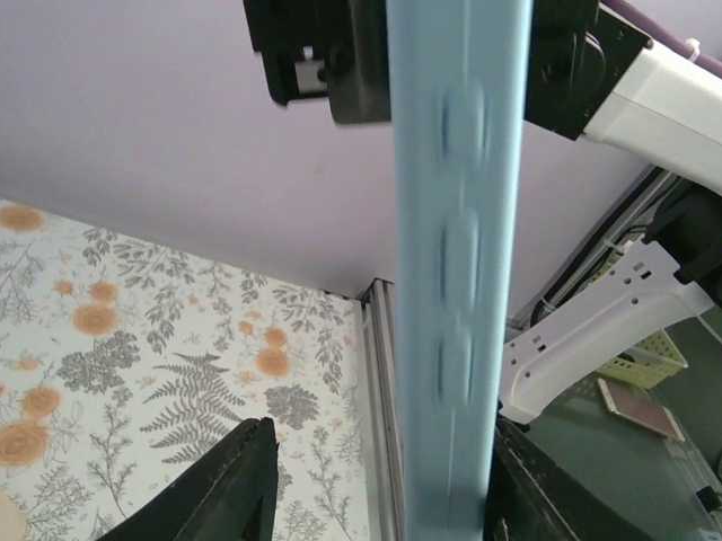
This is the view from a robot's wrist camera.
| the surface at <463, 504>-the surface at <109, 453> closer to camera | the surface at <463, 504> |
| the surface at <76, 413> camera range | 0.44m |
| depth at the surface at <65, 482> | 0.40m |
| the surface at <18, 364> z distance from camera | 0.45m |
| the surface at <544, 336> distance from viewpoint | 0.44m |
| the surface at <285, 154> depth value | 0.64m |
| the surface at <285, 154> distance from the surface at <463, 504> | 0.61m |
